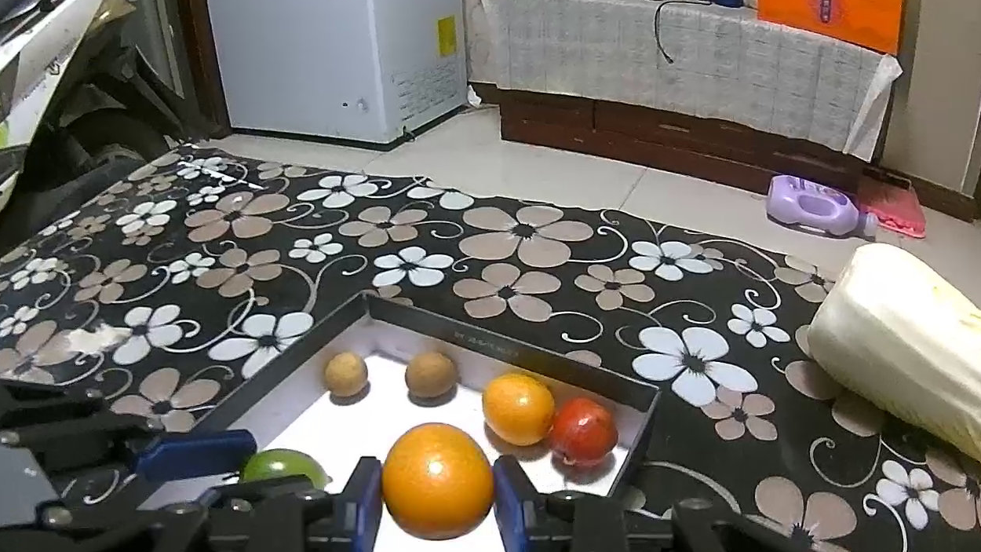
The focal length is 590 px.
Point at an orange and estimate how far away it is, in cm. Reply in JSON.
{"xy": [435, 473], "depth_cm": 13.1}
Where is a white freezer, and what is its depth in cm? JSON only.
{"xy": [335, 5], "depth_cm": 162.1}
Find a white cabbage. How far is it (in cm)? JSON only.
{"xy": [897, 335], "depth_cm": 23.3}
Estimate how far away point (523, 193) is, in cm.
155.7
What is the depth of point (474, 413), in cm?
30.2
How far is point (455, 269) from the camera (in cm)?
42.1
